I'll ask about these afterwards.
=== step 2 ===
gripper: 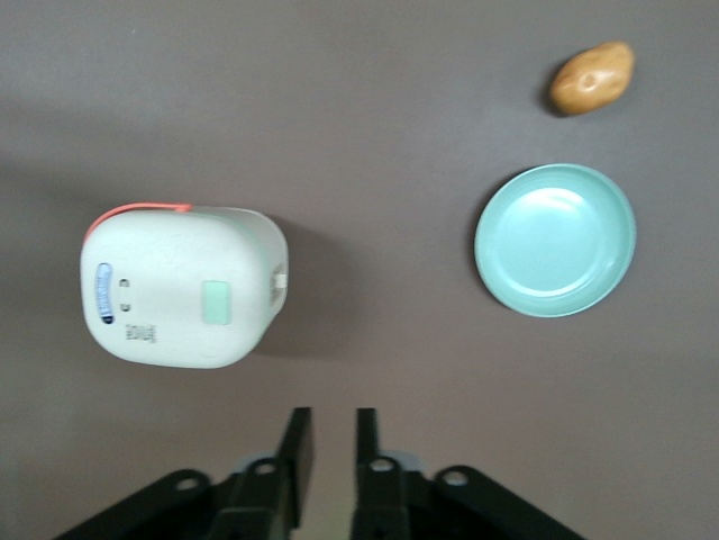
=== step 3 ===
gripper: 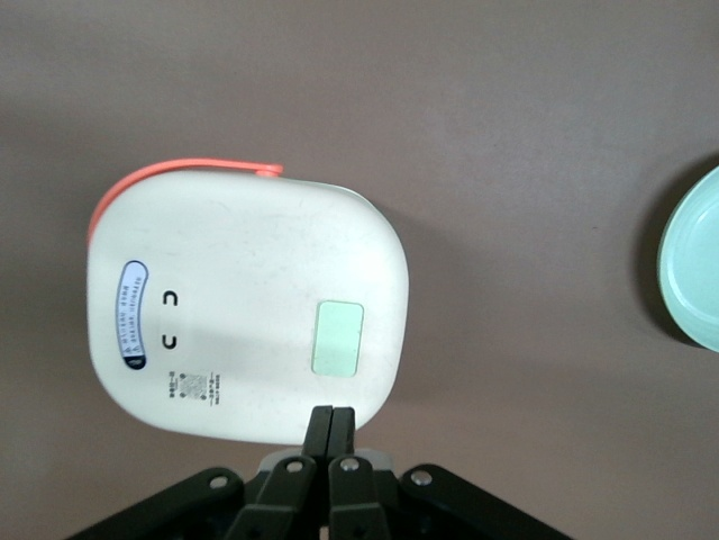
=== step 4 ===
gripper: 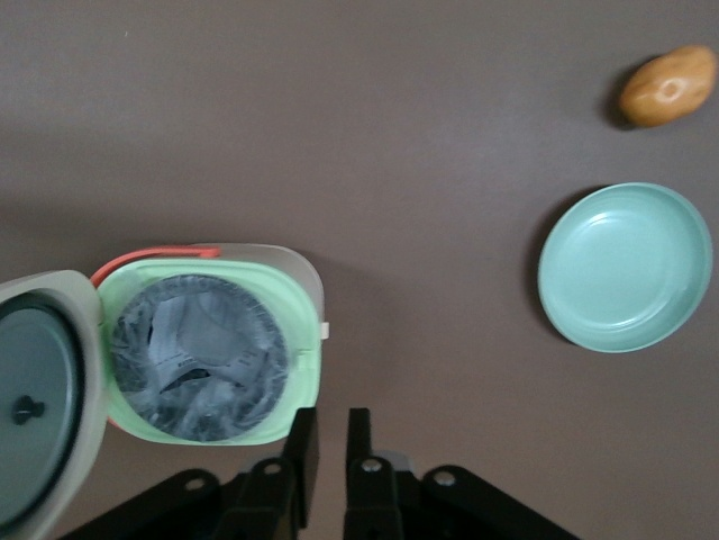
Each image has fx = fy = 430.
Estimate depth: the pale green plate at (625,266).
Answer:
19.9 in
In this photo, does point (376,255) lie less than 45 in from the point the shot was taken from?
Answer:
yes
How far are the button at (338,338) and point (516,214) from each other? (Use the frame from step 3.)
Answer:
9.6 in
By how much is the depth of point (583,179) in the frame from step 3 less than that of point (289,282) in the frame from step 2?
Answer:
8.1 in
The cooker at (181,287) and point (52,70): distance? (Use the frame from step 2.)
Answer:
15.3 in
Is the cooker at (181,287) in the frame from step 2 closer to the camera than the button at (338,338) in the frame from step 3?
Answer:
no
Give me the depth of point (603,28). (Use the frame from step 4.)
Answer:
18.4 in
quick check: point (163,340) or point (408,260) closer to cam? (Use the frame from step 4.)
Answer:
point (163,340)
